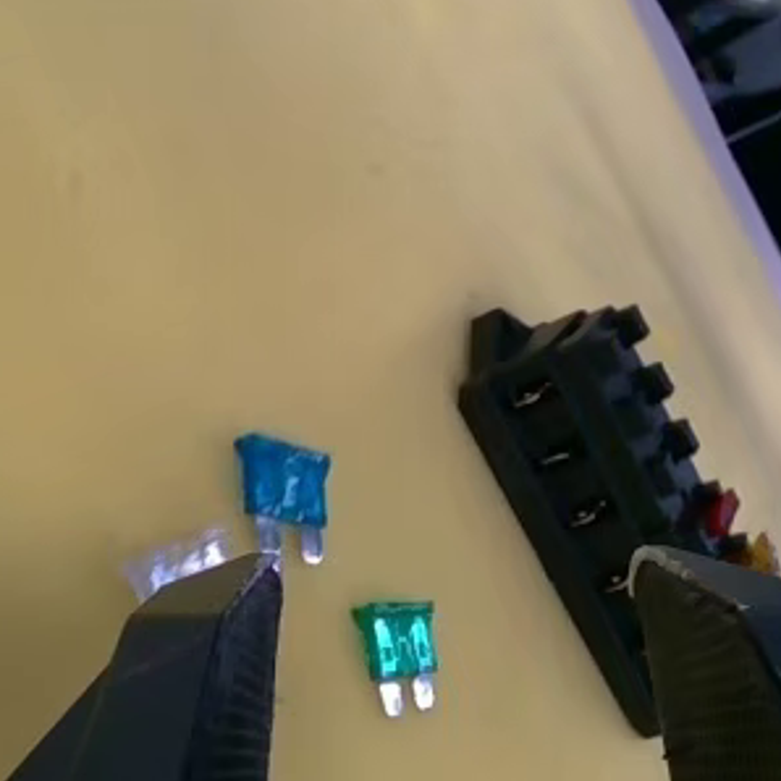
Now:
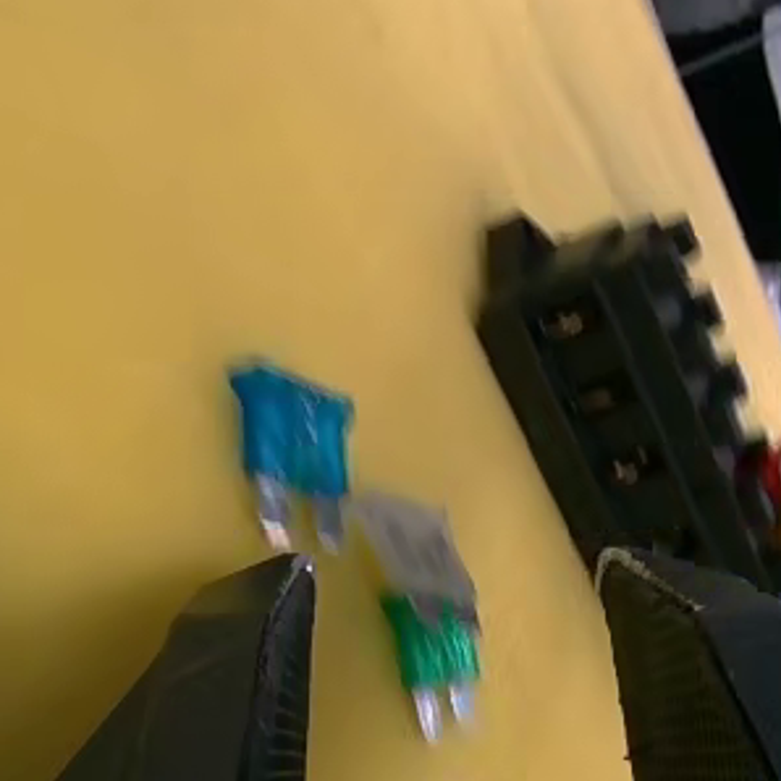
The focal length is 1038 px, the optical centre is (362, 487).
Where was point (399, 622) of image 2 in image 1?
[367, 626]
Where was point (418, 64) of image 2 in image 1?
[416, 192]
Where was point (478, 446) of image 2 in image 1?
[453, 496]
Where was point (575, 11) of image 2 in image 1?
[596, 117]
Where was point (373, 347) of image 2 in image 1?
[357, 420]
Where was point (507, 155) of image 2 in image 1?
[504, 257]
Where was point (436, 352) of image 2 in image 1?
[417, 423]
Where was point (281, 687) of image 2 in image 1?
on the gripper
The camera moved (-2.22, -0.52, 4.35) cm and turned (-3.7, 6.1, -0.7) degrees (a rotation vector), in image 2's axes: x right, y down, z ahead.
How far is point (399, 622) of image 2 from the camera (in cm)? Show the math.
Same point in image 1: (367, 626)
Lens distortion: small
With the camera's turn undone = (367, 626) rotated by (3.7, -6.1, 0.7) degrees = (255, 558)
Shift in x = 255 - 399 = -144 px
Pixels from centre = 255 - 362 = -107 px
Depth = (focal length * move right - pixels from centre * move ahead) / shift = (1038 * (-2.22) - (-107) * 4.35) / (-144) = (-2304.36 - (-465.45)) / (-144) = -1838.91 / (-144) = 12.8 cm
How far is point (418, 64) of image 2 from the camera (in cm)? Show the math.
Same point in image 1: (416, 192)
Lens distortion: small
With the camera's turn undone = (416, 192) rotated by (3.7, -6.1, 0.7) degrees = (309, 118)
Shift in x = 309 - 418 = -109 px
Pixels from centre = 309 - 362 = -53 px
Depth = (focal length * move right - pixels from centre * move ahead) / shift = (1038 * (-2.22) - (-53) * 4.35) / (-109) = (-2304.36 - (-230.55)) / (-109) = -2073.81 / (-109) = 19.0 cm
